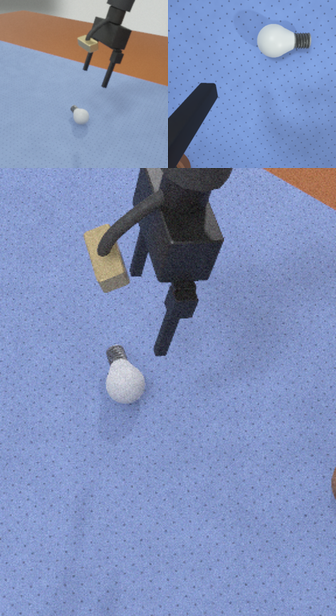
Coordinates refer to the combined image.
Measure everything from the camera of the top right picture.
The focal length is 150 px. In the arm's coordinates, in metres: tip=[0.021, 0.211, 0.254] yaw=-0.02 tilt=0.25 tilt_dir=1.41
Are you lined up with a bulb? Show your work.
Bulb: pixel (281, 40)
Going straight down, the gripper lands at: (276, 63)
Gap right in the image ≈ 0.003 m
Gap up in the image ≈ 0.039 m
Image right, in the arm's axes = (cos(yaw), sin(yaw)) = (cos(-0.02), sin(-0.02)) = (1.000, -0.020)
Image up, in the arm's axes = (-sin(yaw), cos(yaw)) = (0.020, 1.000)
Move = gap right × image right + gap up × image up = 0.003 × (1.000, -0.020) + 0.039 × (0.020, 1.000) = (0.004, 0.039) m
Goal = tip + move = (0.021, 0.211) + (0.004, 0.039) = (0.025, 0.250) m
Distance to move = √(0.004² + 0.039²) = 0.039 m
Lined up (within 0.02 m)? 0.039 ≥ 0.02, so no
